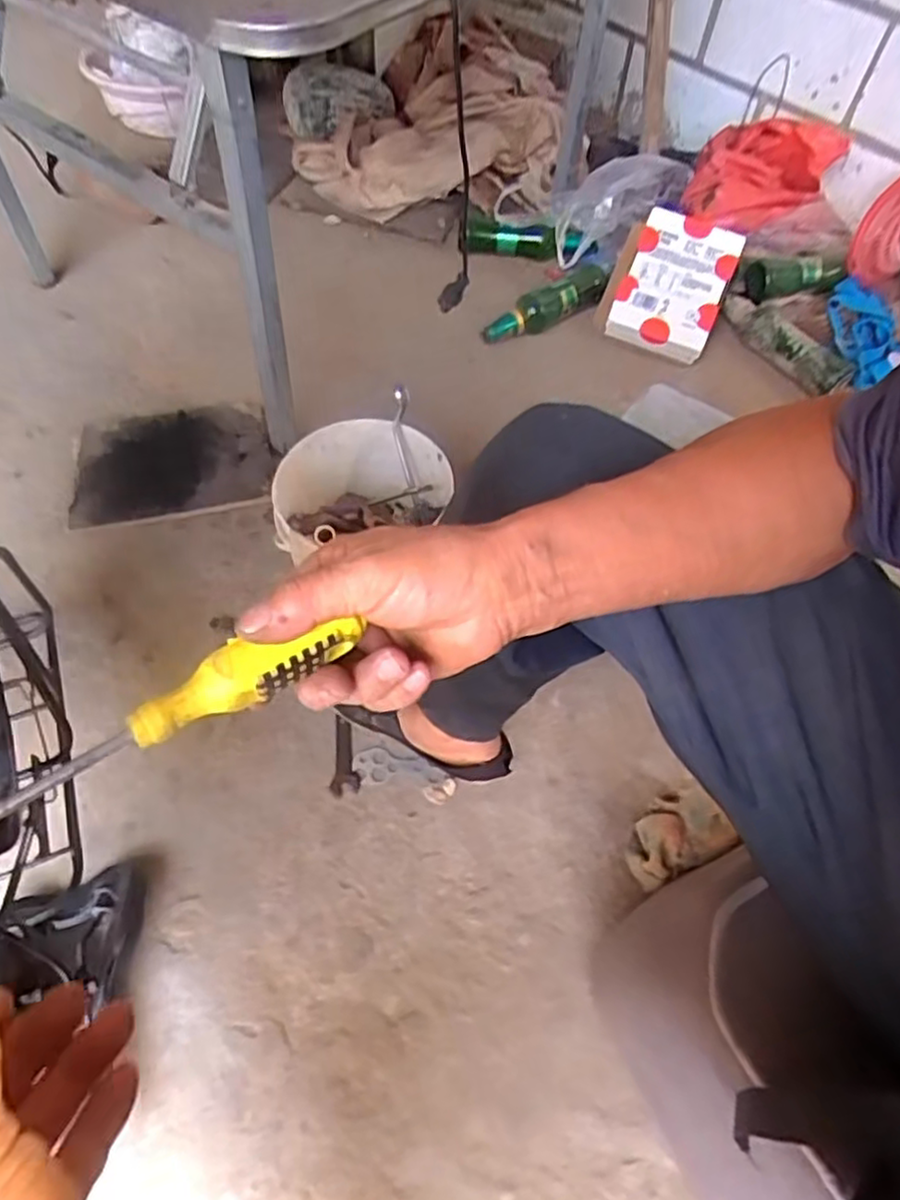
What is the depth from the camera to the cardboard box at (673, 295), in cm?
117.1
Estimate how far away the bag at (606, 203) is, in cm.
121.7
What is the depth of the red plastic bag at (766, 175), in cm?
114.6
